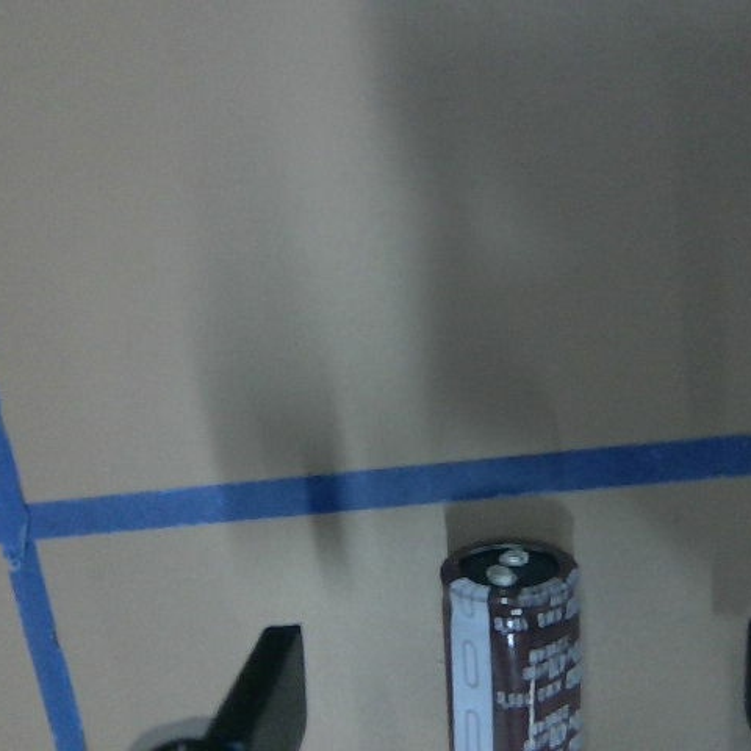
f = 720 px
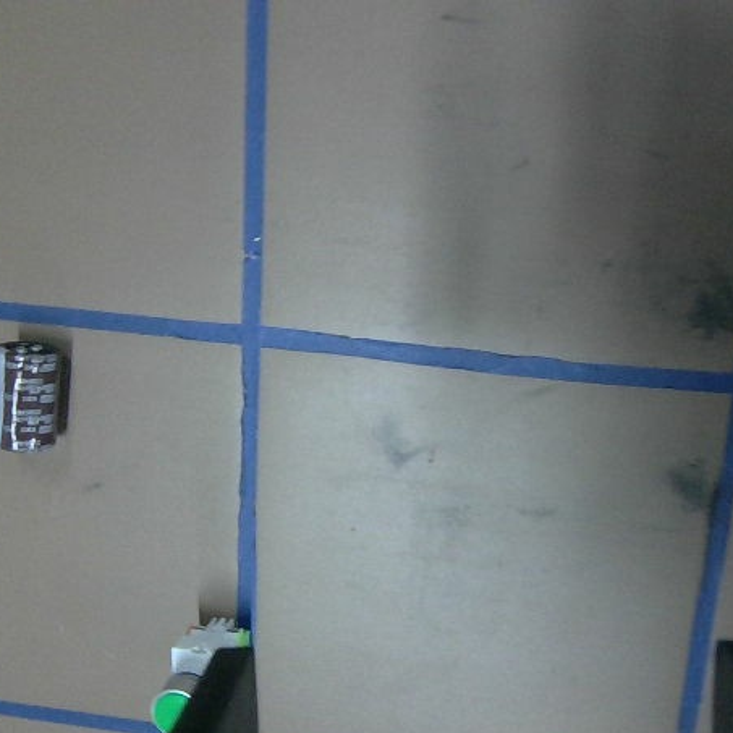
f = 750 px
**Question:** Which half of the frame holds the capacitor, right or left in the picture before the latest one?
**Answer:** Right.

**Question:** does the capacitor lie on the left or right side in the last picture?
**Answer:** Left.

